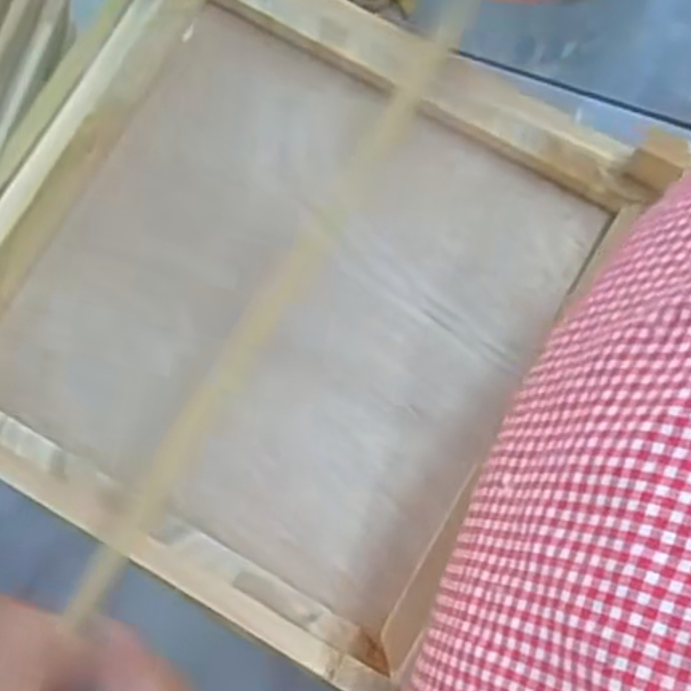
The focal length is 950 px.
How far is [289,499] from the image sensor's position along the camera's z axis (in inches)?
12.13

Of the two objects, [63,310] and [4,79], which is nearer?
[63,310]

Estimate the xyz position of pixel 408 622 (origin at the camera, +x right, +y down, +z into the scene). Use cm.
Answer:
(1.9, 8.5, 28.8)

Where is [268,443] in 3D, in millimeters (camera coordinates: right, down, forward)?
(-26, 32, 313)

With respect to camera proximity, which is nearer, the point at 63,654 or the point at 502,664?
the point at 502,664

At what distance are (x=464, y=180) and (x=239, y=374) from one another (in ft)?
0.337

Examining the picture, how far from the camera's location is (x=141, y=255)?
331mm

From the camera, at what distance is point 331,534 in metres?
0.306

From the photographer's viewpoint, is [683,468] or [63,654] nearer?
[683,468]

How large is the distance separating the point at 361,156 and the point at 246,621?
0.535ft

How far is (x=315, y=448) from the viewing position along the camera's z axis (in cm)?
31.3

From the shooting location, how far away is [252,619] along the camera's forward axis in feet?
0.945

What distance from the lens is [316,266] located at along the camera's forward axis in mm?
329

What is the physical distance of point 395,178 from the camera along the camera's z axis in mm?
337

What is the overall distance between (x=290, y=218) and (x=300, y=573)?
12.0 cm

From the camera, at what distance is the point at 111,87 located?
0.333 meters

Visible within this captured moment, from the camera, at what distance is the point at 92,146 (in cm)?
32.8

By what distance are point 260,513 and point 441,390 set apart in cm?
7.3

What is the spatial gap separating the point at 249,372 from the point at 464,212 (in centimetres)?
9.2

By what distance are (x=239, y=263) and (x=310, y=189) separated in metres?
0.035

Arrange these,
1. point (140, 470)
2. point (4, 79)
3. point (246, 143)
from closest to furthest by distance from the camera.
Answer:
point (140, 470)
point (246, 143)
point (4, 79)

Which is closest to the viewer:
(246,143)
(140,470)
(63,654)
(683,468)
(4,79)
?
(683,468)

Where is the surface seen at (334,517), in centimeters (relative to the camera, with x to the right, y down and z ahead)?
(-0.4, 5.6, 30.7)
